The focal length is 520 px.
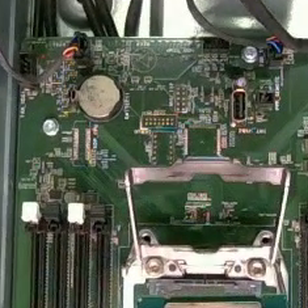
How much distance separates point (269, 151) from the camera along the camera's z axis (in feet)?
0.790

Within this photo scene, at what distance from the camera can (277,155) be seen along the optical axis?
0.240 metres

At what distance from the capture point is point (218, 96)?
0.246m

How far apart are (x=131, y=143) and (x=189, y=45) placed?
55mm

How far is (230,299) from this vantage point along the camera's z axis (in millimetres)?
156

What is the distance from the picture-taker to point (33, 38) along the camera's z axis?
257mm

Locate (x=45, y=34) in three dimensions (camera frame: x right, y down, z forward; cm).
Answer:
(-5.5, -6.1, 26.8)

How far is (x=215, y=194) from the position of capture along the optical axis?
24.1 cm

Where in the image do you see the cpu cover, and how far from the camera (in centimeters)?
[209, 194], 24.1 centimeters

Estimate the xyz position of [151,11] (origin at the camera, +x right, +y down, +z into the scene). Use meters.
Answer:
(-0.001, -0.073, 0.267)

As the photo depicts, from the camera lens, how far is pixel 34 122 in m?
0.252

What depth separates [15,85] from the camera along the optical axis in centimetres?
25.2

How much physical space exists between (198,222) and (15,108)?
4.06 inches

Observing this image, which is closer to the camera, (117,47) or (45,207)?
(45,207)

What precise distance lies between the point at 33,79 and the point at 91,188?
0.057 m

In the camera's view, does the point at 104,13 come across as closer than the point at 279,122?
No
